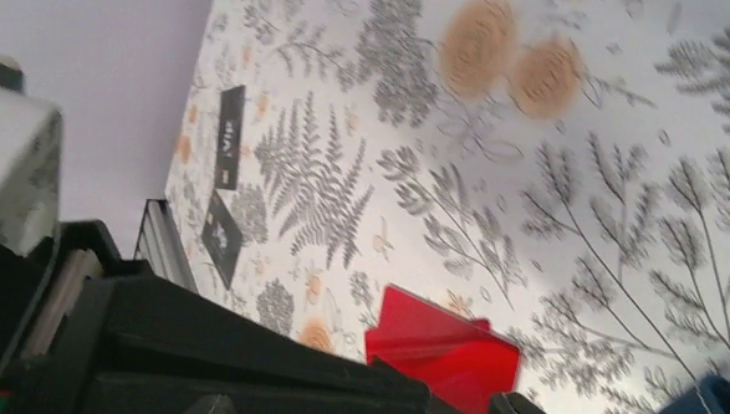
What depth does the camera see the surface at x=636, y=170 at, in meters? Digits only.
0.170
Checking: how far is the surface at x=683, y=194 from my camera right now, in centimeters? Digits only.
15.8
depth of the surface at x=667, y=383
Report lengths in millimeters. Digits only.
156
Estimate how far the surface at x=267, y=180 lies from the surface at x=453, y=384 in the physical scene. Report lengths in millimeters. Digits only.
219
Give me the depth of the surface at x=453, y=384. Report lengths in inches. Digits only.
8.8
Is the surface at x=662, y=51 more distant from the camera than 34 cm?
no
